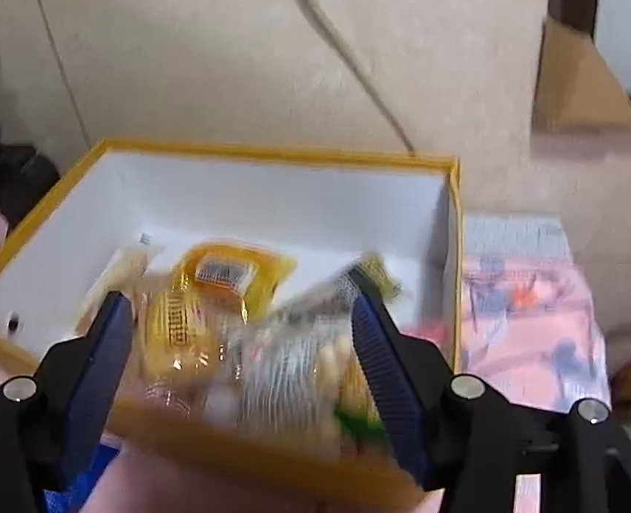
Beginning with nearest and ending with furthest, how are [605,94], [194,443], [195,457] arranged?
[194,443] → [195,457] → [605,94]

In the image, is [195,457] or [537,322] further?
[537,322]

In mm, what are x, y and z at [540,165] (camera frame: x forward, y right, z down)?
(413, 231, -82)

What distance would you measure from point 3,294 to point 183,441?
193 mm

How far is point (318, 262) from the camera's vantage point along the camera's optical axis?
1.383ft

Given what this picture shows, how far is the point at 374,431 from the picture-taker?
0.860 feet

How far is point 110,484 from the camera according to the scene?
0.283 m

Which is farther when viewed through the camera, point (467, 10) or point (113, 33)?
point (113, 33)

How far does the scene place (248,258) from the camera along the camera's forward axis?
14.57 inches

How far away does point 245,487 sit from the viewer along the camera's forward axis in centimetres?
28.5

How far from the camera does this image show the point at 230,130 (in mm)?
433

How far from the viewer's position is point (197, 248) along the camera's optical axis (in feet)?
1.293

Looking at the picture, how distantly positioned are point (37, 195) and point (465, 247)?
1.469ft

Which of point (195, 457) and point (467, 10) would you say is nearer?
point (195, 457)

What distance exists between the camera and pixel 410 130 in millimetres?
408

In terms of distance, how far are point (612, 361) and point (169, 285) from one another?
2.390ft

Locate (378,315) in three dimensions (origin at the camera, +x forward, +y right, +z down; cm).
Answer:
(10.8, 1.5, 1.4)

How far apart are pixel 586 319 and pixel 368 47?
303 mm

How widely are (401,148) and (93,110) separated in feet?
1.083

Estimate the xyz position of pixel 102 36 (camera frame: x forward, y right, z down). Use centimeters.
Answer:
(36.7, -20.5, -21.1)

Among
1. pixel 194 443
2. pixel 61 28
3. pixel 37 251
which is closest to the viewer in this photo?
pixel 194 443

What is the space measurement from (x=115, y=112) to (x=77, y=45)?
85mm

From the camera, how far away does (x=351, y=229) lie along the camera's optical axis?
39.8 centimetres
